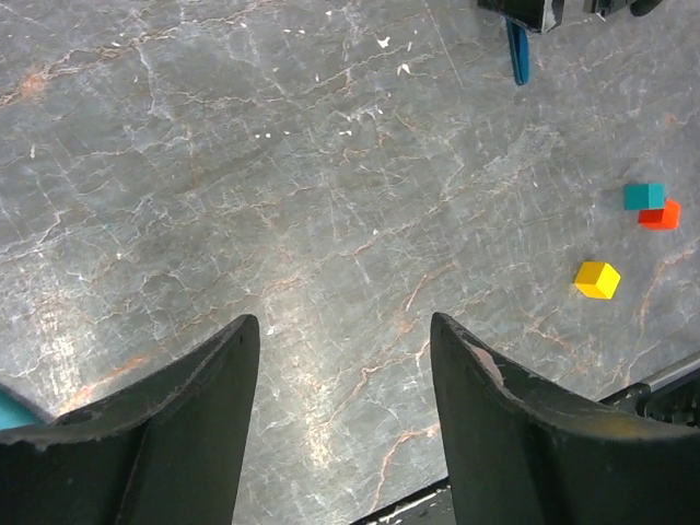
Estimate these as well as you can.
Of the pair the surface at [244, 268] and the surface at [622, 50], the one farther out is the surface at [622, 50].
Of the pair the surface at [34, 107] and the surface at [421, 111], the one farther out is the surface at [421, 111].
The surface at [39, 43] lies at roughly twenty-six centimetres from the camera.
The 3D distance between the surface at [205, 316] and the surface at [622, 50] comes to forty-seven centimetres.
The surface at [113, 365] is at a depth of twenty-eight centimetres.
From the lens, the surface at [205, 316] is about thirty centimetres away.
